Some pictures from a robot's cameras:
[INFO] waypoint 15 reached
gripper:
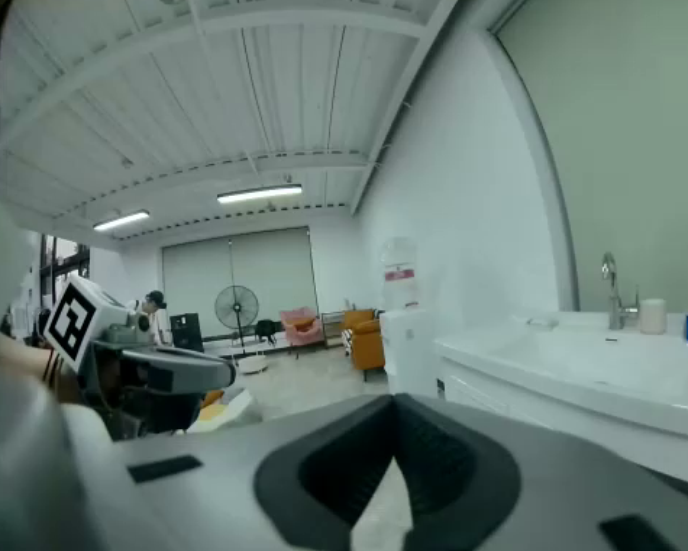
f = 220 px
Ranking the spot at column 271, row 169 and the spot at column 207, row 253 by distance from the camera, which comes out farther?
spot at column 207, row 253
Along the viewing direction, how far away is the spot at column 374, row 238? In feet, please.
11.8
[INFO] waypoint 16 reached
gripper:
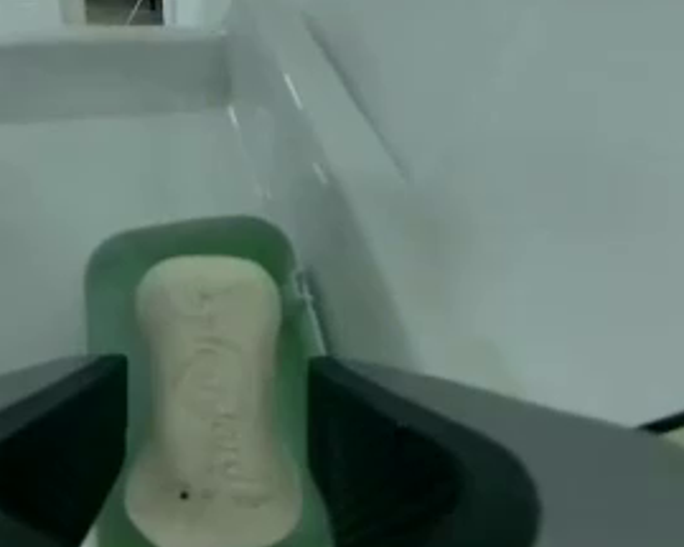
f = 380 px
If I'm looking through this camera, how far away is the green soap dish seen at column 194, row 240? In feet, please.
0.4
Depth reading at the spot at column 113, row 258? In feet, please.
0.4
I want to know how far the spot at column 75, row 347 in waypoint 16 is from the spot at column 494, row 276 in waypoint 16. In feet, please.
0.5
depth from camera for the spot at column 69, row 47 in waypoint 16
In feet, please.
0.5
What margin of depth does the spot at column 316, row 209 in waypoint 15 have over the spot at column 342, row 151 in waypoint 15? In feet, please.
6.2
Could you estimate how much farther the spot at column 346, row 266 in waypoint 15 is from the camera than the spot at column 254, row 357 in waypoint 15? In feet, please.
4.4
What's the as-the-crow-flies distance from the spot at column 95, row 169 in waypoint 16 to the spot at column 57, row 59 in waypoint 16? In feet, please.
0.2
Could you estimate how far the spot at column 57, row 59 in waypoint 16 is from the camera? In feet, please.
0.5
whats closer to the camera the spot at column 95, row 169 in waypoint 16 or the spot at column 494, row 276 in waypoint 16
spot at column 494, row 276 in waypoint 16
